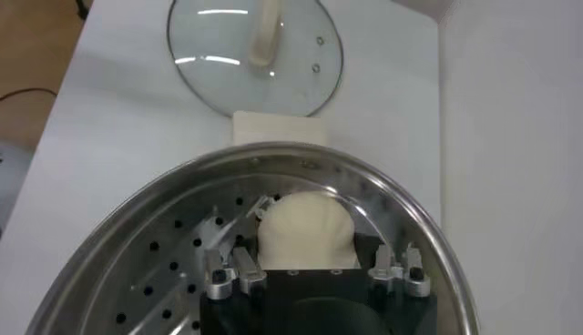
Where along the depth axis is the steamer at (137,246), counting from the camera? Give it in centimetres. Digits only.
22.9
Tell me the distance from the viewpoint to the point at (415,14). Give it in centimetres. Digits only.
61.6
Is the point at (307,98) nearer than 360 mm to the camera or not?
No.
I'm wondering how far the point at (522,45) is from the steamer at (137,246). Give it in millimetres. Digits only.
579
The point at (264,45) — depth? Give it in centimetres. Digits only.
46.2
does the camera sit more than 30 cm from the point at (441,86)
Yes.
